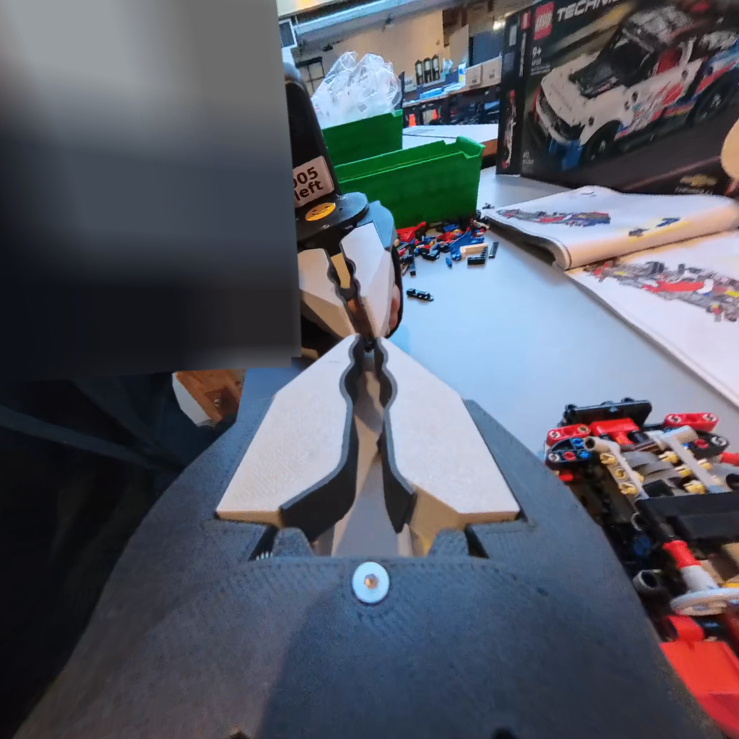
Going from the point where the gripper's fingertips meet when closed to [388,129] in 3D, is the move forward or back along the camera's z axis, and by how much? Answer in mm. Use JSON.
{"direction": "forward", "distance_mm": 608}

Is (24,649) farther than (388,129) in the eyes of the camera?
No

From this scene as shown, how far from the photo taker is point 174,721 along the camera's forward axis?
3.7 centimetres

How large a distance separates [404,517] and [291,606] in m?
0.033

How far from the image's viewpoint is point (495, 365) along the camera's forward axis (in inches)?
10.81

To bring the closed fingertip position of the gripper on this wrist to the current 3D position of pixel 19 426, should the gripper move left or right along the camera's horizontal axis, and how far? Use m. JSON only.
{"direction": "left", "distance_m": 0.195}

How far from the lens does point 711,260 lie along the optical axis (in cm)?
31.1

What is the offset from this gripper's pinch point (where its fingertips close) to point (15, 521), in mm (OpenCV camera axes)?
(-190, 96, 14)

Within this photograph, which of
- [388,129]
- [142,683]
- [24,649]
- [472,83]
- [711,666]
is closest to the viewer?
[142,683]

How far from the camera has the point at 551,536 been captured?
0.198 feet

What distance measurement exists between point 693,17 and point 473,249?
35.5 centimetres

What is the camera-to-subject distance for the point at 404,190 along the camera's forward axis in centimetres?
54.3

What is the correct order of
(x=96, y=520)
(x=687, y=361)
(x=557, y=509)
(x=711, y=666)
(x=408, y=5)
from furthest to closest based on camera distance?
(x=408, y=5) > (x=687, y=361) > (x=96, y=520) > (x=711, y=666) > (x=557, y=509)

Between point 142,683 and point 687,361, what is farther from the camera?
point 687,361

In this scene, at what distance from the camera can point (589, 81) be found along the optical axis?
0.502 m

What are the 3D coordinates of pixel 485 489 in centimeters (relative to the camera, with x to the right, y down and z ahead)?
(2.6, 2.7, 6.9)

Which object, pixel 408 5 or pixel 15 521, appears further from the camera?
pixel 408 5

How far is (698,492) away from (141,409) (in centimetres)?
36.2

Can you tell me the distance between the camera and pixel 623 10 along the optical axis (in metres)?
0.431

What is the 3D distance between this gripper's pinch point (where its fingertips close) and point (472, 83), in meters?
3.865

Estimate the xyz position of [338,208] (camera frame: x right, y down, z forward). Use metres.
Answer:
(-0.024, -0.121, 0.234)

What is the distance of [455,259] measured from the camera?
0.444 meters

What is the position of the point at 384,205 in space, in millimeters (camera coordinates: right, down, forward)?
(27, -297, 561)

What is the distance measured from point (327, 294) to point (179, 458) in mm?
193

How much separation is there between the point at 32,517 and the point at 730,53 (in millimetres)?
775

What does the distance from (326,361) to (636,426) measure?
18.2 cm

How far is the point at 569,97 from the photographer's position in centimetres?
53.9
